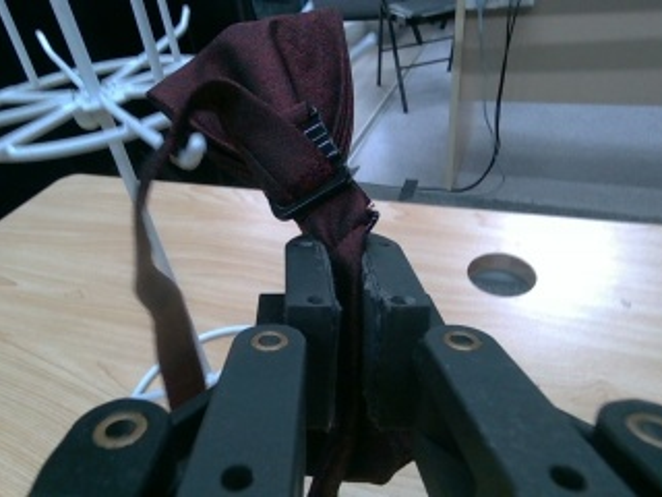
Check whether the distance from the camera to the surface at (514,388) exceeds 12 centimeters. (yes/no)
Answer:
No
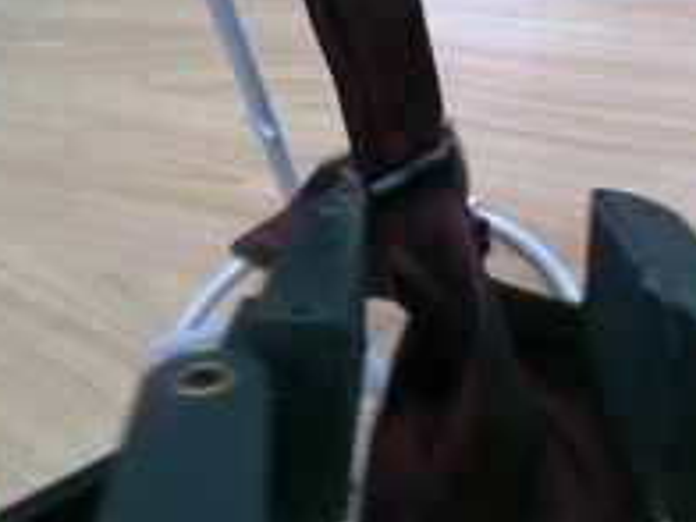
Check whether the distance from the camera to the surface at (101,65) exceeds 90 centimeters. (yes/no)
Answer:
No
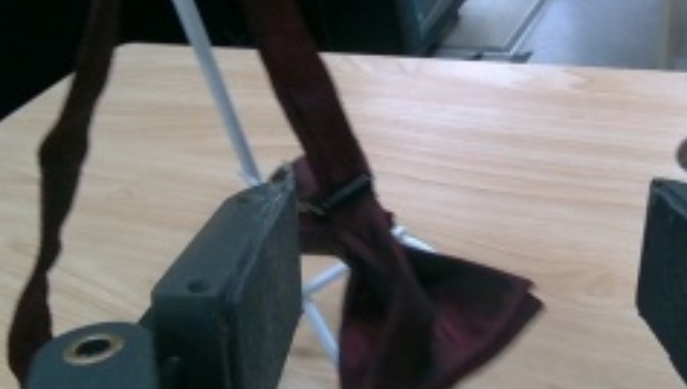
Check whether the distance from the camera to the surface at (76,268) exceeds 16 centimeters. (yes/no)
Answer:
Yes
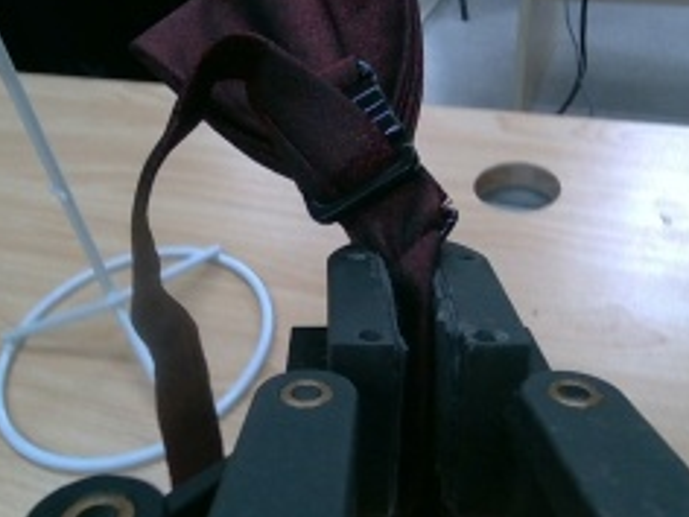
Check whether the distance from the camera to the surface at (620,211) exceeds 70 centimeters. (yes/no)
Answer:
No
